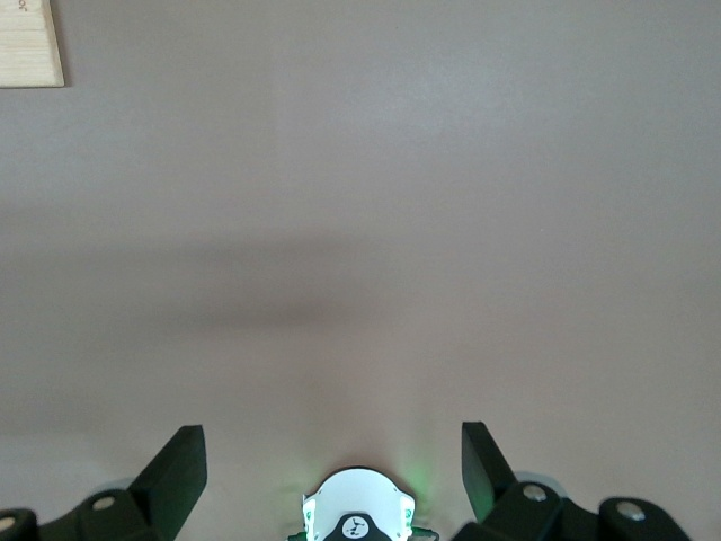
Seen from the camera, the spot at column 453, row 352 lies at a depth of 67cm.
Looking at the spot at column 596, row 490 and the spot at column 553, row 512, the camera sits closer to the spot at column 553, row 512.
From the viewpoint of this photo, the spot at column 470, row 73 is 57cm away.
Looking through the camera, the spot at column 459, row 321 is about 66cm away.
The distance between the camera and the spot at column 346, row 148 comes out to 60cm.
